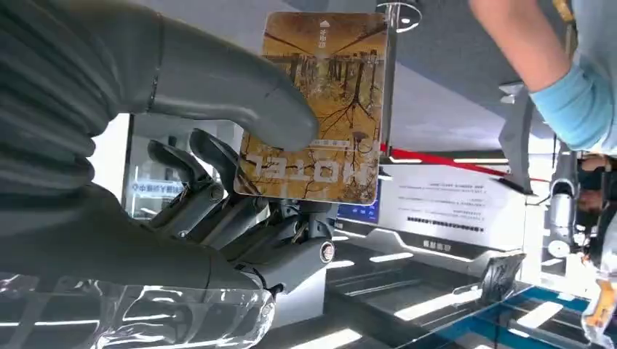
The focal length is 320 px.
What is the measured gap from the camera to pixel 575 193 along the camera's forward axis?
4.643 feet

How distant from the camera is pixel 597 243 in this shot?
52.31 inches

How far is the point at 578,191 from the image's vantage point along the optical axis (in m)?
1.422

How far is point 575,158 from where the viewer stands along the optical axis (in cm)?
143.0

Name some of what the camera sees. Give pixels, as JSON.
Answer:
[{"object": "card", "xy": [321, 109]}]
